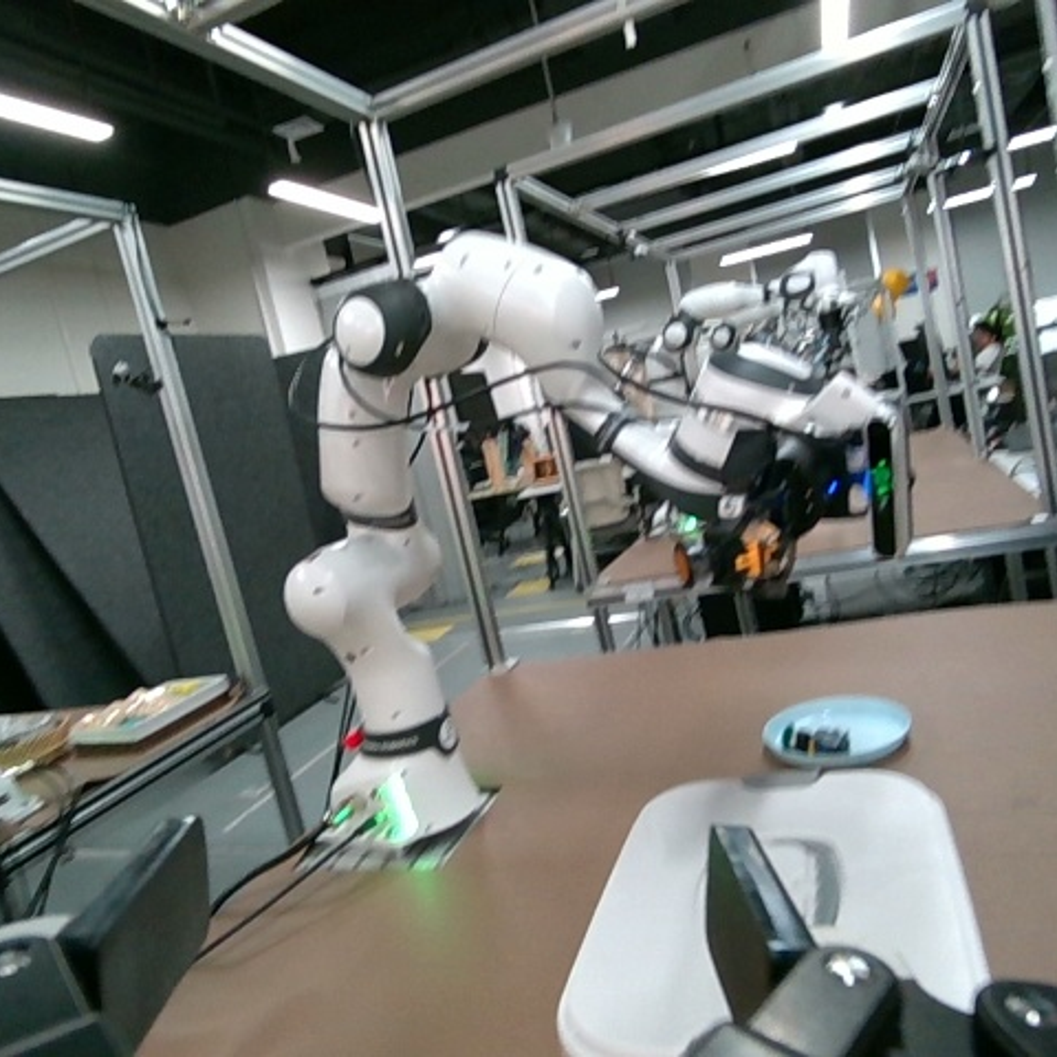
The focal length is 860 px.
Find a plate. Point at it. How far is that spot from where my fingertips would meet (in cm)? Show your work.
Where the fingertips would meet: pixel (464, 842), depth ~ 16.4 cm
Plate: pixel (875, 721), depth ~ 110.2 cm
Forward = object depth - fingertip depth = 110.2 - 16.4 = 93.8 cm
Right of the fingertips ~ 47.1 cm
Down from the fingertips ~ 18.5 cm
Distance = sqrt(forward**2 + right**2 + down**2) = sqrt(93.8**2 + 47.1**2 + 18.5**2) = 106.6 cm
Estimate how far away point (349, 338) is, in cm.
89.4
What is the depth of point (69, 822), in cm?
154.8
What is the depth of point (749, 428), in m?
0.696
